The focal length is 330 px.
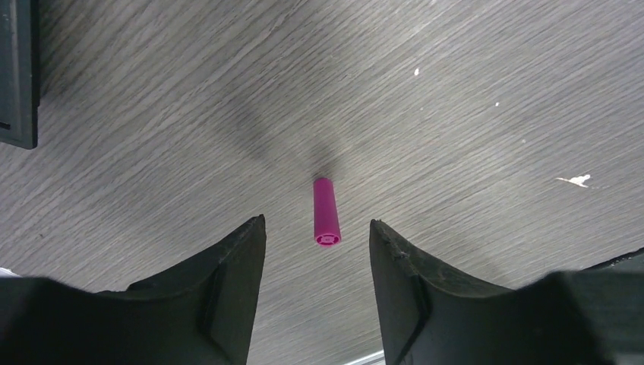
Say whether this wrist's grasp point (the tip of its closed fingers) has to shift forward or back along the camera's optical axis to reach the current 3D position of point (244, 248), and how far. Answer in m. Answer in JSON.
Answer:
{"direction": "back", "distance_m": 0.045}

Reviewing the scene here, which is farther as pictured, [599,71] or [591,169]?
[591,169]

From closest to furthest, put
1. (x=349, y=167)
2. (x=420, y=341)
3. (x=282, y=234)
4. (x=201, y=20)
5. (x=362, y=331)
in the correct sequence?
(x=420, y=341), (x=201, y=20), (x=349, y=167), (x=282, y=234), (x=362, y=331)

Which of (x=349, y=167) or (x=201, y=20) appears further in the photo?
(x=349, y=167)

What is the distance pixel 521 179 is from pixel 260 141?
0.487 ft

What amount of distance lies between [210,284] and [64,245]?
185 millimetres

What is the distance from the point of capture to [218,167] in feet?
0.56

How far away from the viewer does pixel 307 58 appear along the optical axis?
138mm

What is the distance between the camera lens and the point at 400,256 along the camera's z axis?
94mm

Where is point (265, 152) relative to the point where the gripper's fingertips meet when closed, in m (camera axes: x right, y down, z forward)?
(-0.026, -0.034, 0.017)

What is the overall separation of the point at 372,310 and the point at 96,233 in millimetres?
204

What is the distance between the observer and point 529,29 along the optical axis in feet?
0.44

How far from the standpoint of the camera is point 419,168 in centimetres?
17.8

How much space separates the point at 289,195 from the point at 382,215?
58 mm

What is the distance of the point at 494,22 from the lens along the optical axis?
5.24 inches

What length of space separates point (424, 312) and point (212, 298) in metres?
0.05

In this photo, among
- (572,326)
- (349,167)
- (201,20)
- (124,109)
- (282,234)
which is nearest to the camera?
(572,326)

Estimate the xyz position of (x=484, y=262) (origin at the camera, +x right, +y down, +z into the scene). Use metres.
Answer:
(0.117, 0.056, 0.235)

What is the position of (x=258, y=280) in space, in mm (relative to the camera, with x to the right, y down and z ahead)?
(-24, 37, 126)

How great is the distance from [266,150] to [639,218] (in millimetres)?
246

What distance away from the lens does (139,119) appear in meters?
0.15

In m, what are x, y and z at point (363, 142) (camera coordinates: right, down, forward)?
(0.021, -0.021, 0.166)

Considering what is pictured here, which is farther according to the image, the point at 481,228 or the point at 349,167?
the point at 481,228

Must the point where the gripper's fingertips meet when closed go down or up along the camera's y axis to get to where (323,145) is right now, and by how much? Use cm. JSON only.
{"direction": "up", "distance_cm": 3.7}

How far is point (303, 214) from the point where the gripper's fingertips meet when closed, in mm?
46

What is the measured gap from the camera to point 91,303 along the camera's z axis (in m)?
0.04

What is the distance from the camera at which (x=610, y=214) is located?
21.0 centimetres
